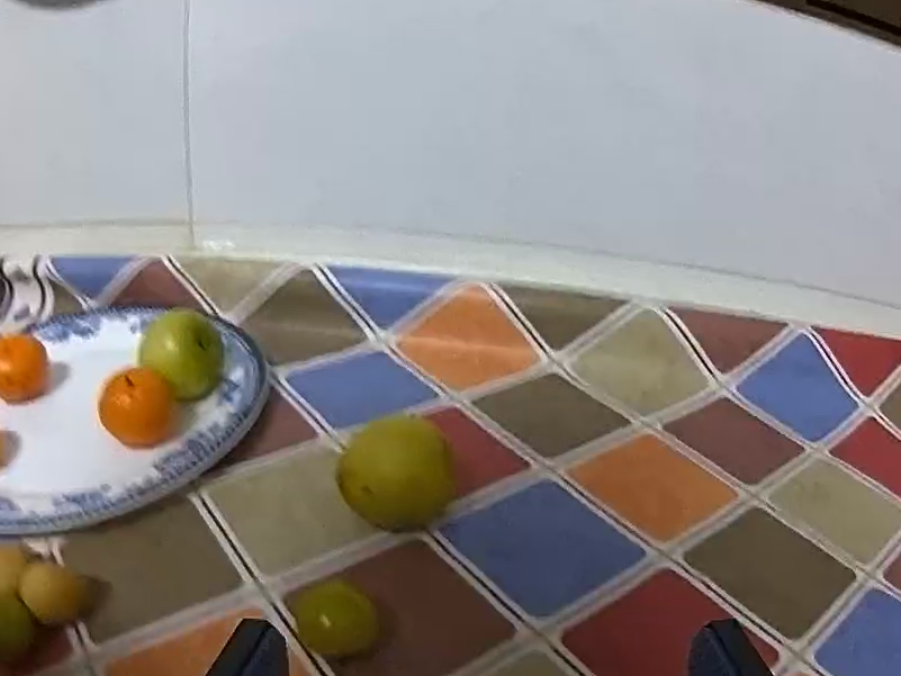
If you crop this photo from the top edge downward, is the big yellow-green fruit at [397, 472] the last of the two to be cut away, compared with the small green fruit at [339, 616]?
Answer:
no
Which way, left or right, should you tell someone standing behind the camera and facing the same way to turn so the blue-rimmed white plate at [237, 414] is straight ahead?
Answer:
left
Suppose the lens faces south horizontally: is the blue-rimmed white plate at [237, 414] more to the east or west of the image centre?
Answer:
east
